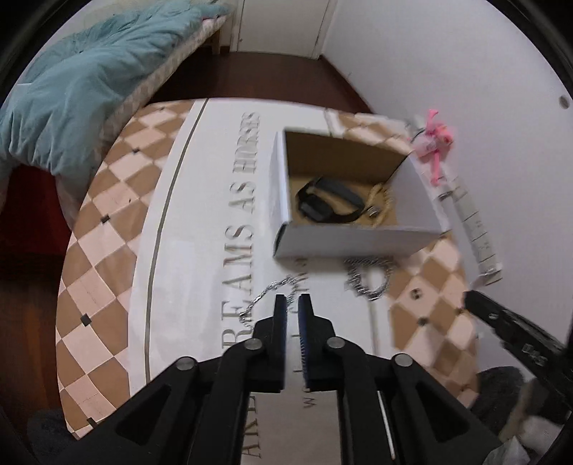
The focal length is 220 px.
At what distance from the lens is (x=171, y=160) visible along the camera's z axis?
9.96 inches

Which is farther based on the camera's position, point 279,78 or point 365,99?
point 279,78

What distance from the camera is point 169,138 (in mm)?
270

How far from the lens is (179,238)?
0.210 m

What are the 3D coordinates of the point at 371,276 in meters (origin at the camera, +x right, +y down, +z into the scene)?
(0.094, 0.038, 0.235)

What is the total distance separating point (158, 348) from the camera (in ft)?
0.524

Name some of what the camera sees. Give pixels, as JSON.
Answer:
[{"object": "thin silver chain", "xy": [267, 294]}, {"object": "black band", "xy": [322, 202]}]

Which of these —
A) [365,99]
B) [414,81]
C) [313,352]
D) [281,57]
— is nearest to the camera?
[313,352]

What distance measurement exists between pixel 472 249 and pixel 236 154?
0.881 metres

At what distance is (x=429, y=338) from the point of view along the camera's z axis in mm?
213

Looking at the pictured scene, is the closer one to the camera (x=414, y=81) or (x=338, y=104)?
(x=414, y=81)

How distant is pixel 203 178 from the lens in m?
0.248

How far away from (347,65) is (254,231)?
1.913 meters

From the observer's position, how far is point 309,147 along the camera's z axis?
0.237m

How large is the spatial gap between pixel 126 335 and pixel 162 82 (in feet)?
2.226

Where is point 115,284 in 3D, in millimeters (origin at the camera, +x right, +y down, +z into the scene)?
(-178, 43, 173)

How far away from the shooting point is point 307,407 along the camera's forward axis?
0.163m

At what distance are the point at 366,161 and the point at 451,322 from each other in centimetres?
25.1
